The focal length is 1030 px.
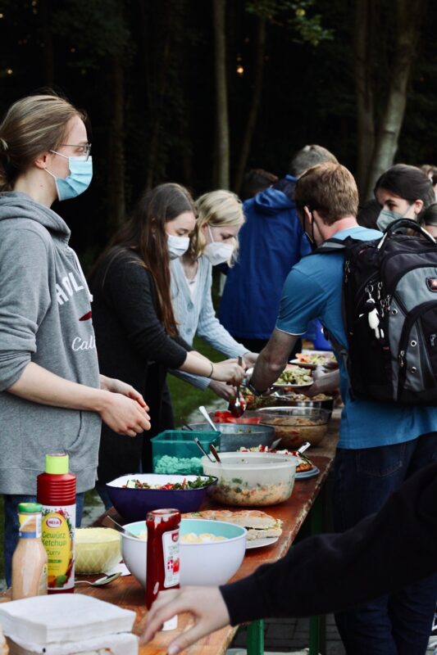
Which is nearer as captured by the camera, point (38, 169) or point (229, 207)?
point (38, 169)

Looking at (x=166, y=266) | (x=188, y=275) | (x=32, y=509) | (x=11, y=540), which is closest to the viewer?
(x=32, y=509)

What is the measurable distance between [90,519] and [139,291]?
2378mm

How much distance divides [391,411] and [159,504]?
3.47 ft

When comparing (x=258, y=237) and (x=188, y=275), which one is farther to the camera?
(x=258, y=237)

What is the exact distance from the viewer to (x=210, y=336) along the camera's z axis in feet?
19.5

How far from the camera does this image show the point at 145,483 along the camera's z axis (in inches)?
123

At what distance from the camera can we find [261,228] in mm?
7496

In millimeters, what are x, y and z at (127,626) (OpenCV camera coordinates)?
(-178, 585, 2004)

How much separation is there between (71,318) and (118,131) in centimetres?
1828

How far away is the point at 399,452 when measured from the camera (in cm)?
367

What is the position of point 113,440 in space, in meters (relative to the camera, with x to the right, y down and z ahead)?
(-0.45, 0.48, 4.39)

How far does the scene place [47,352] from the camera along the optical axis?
2.93 m

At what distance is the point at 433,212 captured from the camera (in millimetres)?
5320

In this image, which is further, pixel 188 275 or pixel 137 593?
pixel 188 275

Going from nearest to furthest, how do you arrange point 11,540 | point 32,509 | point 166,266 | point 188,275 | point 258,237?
point 32,509, point 11,540, point 166,266, point 188,275, point 258,237

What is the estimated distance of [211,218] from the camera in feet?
19.1

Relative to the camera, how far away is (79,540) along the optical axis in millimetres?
2611

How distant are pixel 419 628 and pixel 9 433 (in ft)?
6.12

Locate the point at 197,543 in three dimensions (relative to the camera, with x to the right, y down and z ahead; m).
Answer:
(-0.05, 0.51, 2.42)

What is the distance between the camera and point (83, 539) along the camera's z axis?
262 centimetres

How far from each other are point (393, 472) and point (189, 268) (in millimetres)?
2216

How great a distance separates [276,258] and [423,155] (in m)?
19.9
